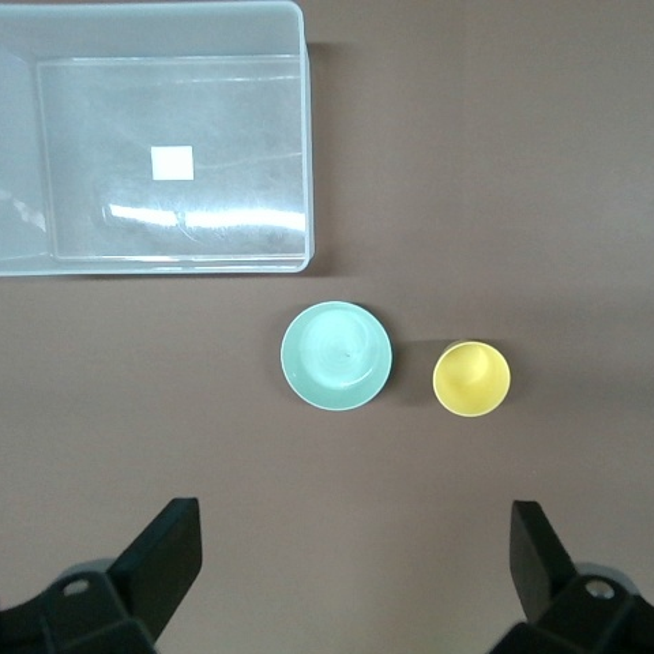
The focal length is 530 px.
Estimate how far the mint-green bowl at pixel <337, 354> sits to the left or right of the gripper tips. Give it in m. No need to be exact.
left 0.05 m
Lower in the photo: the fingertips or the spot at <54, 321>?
the fingertips
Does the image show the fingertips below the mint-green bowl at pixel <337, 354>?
yes
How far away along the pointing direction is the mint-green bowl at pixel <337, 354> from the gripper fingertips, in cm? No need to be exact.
45 cm
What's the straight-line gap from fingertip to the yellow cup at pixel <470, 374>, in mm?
447 mm
